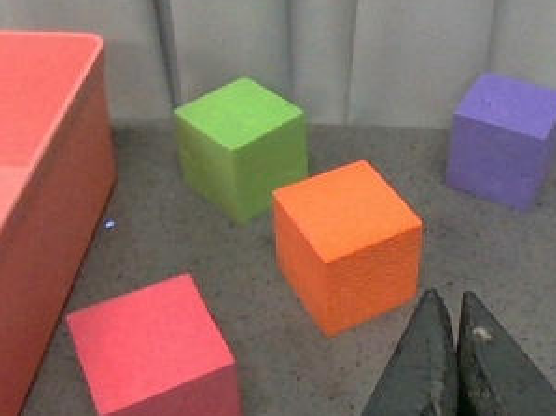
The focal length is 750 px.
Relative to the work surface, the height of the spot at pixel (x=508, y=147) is two inches.
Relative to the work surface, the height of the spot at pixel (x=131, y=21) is three inches.
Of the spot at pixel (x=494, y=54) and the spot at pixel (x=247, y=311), the spot at pixel (x=247, y=311) is lower.
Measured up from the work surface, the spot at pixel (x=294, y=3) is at four inches.
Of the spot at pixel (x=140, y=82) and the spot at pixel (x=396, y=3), the spot at pixel (x=396, y=3) is higher.
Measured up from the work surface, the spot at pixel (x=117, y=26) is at three inches.
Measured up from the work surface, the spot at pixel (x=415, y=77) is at two inches.
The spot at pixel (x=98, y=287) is zero inches above the work surface.
